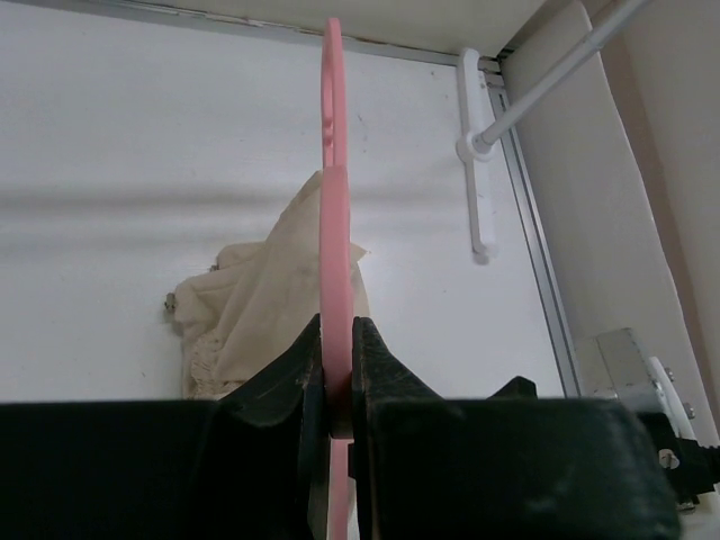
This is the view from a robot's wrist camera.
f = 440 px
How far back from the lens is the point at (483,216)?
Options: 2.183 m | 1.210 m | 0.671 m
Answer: 0.671 m
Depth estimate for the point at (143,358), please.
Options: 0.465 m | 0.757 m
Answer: 0.465 m
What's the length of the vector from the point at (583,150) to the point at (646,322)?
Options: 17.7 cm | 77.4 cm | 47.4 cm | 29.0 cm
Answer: 29.0 cm
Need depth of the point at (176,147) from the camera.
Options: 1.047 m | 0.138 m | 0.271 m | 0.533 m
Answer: 0.533 m
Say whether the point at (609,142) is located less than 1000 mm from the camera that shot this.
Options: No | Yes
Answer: Yes
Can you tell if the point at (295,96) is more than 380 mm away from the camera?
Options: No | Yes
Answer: Yes
